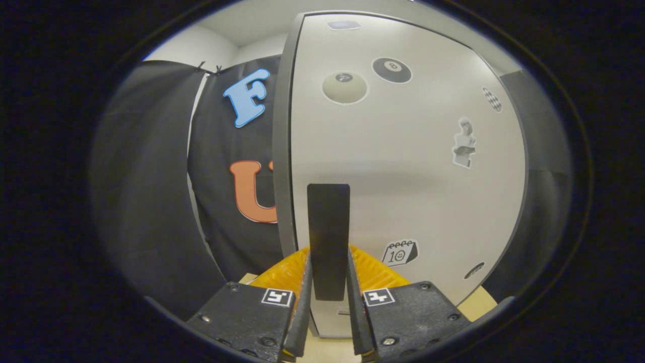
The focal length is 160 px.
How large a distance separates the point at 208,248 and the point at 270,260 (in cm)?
39.2

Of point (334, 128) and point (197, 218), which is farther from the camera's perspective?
point (197, 218)

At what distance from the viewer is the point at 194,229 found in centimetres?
59.7

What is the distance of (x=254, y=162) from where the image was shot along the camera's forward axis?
0.682 metres

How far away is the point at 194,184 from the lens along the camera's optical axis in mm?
636

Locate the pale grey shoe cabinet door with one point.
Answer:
[403,166]

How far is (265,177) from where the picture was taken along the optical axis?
0.686 meters

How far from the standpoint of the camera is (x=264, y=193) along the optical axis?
2.248ft

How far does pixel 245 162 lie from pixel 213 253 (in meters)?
0.645

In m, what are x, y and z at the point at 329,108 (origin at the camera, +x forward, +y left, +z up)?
(0.151, -0.003, 0.089)

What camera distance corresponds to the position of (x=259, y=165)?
0.683 meters

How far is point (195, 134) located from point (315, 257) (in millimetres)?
943

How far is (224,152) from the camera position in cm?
66.9

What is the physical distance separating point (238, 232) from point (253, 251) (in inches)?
5.17

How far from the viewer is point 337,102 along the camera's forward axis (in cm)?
15.0

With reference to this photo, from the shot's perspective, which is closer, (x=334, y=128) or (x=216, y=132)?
(x=334, y=128)

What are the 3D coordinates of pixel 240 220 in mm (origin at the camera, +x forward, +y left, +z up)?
(682, 416, -203)
